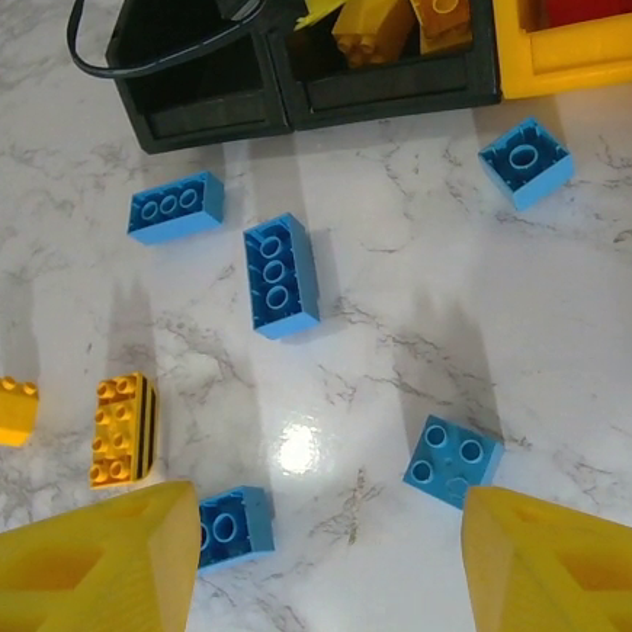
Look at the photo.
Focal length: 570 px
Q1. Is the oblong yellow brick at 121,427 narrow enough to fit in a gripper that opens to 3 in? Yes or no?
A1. yes

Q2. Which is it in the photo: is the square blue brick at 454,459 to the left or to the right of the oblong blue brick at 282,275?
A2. right

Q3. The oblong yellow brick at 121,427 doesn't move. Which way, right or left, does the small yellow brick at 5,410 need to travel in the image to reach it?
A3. right

